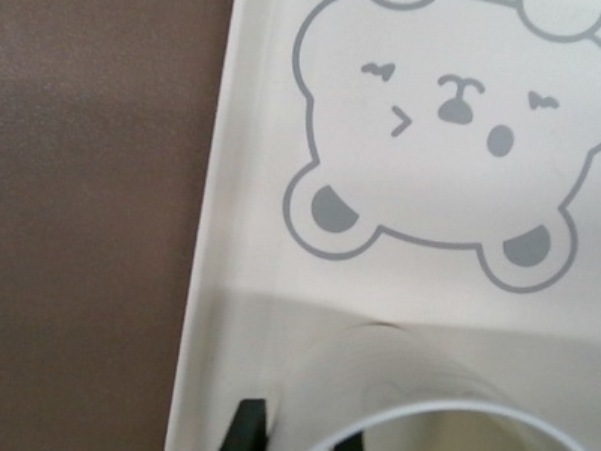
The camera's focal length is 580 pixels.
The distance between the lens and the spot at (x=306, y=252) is 18.4 cm.
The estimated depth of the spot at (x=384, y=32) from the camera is 17.5 cm.
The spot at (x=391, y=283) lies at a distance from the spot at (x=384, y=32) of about 7.7 cm.
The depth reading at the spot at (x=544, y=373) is 18.5 cm.
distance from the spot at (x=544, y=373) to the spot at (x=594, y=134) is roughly 7.8 cm
